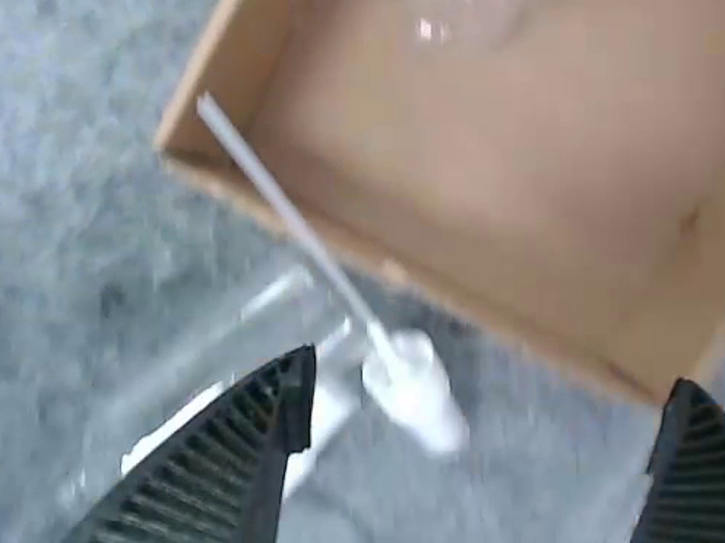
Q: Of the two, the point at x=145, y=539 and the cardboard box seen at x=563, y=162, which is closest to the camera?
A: the point at x=145, y=539
